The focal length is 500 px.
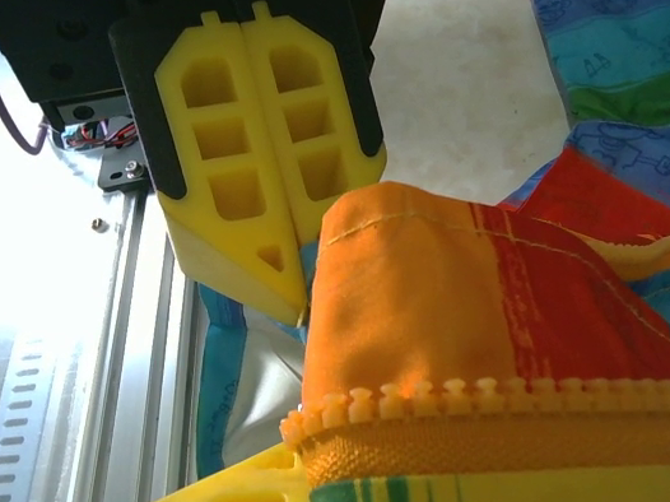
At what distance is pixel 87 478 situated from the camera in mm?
276

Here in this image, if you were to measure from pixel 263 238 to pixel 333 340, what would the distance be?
4.6 centimetres

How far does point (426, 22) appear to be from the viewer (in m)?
0.39

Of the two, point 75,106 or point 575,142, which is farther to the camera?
point 575,142

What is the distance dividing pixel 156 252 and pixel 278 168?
266 mm

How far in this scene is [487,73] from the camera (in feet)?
1.14

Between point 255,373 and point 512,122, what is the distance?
22.2 cm

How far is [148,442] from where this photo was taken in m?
0.28

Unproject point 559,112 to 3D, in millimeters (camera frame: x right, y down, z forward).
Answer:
(139, -85, 319)

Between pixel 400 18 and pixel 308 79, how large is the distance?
1.058 feet

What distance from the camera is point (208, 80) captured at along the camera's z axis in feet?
0.35

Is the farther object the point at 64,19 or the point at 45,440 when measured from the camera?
the point at 45,440

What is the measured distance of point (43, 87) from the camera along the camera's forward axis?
126 millimetres

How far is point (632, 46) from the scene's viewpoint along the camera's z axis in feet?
1.05

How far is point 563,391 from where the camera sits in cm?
5.5

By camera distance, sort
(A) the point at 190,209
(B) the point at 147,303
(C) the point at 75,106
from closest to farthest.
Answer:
(A) the point at 190,209
(C) the point at 75,106
(B) the point at 147,303

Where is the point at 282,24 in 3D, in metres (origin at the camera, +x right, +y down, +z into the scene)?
(-0.011, -0.048, 0.108)

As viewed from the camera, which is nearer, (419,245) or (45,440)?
(419,245)

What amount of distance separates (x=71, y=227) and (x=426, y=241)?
0.38 meters

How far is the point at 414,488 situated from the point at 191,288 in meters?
0.30

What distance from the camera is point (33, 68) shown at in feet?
0.39

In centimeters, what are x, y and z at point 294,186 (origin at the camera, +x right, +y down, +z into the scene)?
(-0.9, -1.3, 10.7)

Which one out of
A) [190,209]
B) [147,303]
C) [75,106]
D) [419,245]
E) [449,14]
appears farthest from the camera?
[449,14]
